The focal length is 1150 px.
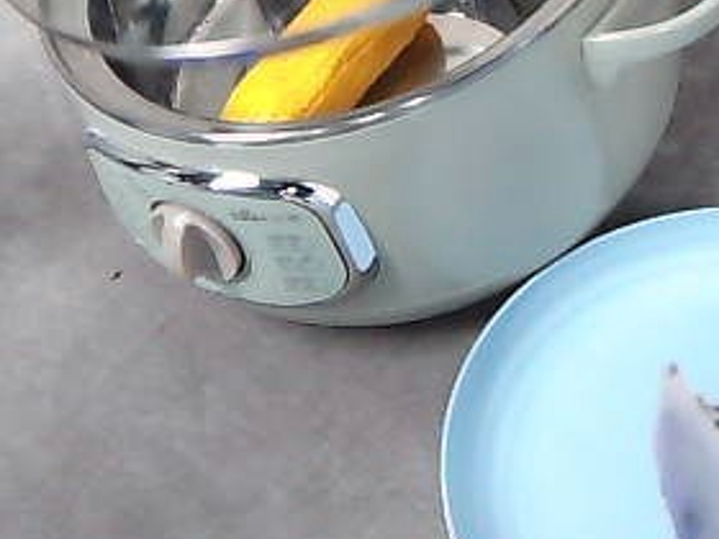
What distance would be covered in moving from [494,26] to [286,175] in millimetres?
174

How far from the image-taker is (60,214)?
0.56 m

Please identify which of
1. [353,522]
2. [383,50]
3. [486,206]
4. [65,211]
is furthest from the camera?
[65,211]

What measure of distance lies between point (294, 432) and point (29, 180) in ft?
0.71

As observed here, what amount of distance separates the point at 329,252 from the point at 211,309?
124 millimetres

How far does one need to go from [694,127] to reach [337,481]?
8.23 inches

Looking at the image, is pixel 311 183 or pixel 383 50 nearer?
pixel 311 183

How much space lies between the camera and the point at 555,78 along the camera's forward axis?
37.8 centimetres

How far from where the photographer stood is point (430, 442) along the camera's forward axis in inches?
17.51

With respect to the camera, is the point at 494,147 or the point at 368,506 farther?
the point at 368,506

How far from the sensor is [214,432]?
1.542 feet

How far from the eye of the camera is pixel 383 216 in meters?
0.40

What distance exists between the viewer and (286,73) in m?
0.45

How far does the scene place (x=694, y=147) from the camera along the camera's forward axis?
48.7 centimetres

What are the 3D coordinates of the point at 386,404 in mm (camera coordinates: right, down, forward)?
(10, 53, 458)

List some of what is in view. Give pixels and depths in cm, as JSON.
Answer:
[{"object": "yellow corn", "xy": [327, 52], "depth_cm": 45.5}, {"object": "open steamer", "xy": [453, 168], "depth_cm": 38.5}]

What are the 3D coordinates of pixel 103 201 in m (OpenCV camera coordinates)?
(-0.125, -0.033, 0.557)

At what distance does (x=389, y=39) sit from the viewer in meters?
0.47
